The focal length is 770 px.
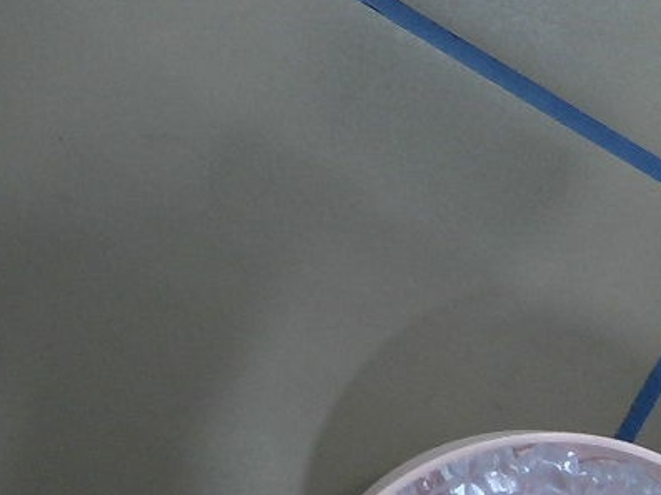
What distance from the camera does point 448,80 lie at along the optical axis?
37.2cm

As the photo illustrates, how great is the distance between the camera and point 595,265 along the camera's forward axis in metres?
0.376

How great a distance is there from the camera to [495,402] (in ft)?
1.219

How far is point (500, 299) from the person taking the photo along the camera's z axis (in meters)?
0.372

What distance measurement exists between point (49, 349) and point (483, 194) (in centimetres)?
21.8

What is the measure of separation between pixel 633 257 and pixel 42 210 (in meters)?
0.283

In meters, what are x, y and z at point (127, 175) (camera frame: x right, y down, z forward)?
(-0.095, -0.033, 0.361)

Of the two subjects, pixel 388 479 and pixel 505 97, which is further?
pixel 505 97

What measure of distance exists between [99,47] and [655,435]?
0.326m

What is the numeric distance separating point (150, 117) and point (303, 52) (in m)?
0.078

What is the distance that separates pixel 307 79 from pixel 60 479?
0.725 feet

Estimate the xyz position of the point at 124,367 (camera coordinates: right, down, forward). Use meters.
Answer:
(-0.097, 0.056, 0.360)

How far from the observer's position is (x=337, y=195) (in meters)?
0.368

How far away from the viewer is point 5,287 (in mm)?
357

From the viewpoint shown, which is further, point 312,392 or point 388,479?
point 312,392

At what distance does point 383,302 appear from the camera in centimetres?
36.8

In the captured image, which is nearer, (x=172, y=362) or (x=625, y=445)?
(x=625, y=445)

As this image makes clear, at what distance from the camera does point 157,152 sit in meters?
0.362

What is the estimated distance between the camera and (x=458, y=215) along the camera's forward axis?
37.1 centimetres

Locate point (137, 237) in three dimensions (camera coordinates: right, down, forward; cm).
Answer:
(-9.1, -0.5, 36.1)

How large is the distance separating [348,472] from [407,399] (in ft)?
0.147
